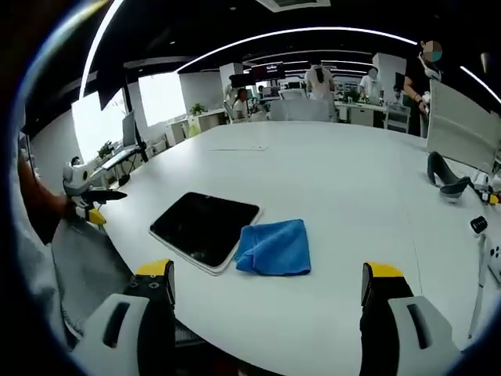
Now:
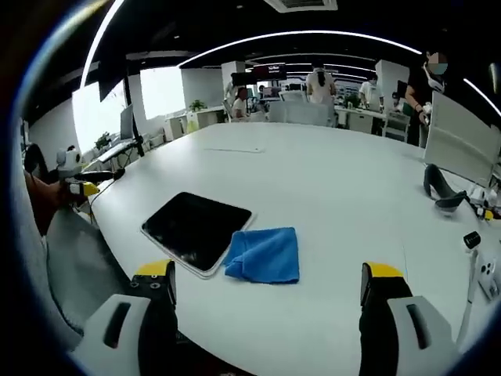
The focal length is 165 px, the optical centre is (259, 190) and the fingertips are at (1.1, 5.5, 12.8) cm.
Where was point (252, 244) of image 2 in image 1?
[262, 237]
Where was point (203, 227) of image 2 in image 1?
[212, 224]
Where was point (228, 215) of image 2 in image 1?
[236, 212]
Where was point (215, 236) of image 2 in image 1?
[224, 233]
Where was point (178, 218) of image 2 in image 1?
[186, 217]
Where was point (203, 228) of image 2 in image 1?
[211, 225]
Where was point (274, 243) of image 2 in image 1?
[284, 235]
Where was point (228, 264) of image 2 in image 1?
[238, 258]
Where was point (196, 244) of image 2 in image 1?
[205, 242]
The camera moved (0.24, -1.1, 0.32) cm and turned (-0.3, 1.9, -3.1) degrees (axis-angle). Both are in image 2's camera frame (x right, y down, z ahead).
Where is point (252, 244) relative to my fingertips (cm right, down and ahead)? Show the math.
Same point in image 1: (262, 237)
Lens distortion: small
Without the rotation = (262, 237) rotated by (0.3, -1.9, 3.1) degrees = (254, 236)
Shift in y = 236 - 244 = -8 px, too small to triangulate
Estimated depth ≈ 25.9 cm
Right of the camera ≈ -1.1 cm
Down from the camera ≈ 8.8 cm
Offset = (right, down, depth) - fingertips = (-1.1, 8.8, 25.9) - (1.1, 5.5, 12.8) = (-2.2, 3.3, 13.1) cm
Would closing now pinch that exact spot? no
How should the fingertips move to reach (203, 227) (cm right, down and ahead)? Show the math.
Same point in image 1: (212, 224)
Lens distortion: small
Without the rotation = (212, 224) rotated by (0.3, -1.9, 3.1) degrees = (204, 221)
Shift in y = 221 - 227 = -6 px, too small to triangulate
Estimated depth ≈ 29.6 cm
Right of the camera ≈ -10.5 cm
Down from the camera ≈ 7.1 cm
Offset = (right, down, depth) - fingertips = (-10.5, 7.1, 29.6) - (1.1, 5.5, 12.8) = (-11.6, 1.6, 16.8) cm
Would closing now pinch that exact spot? no
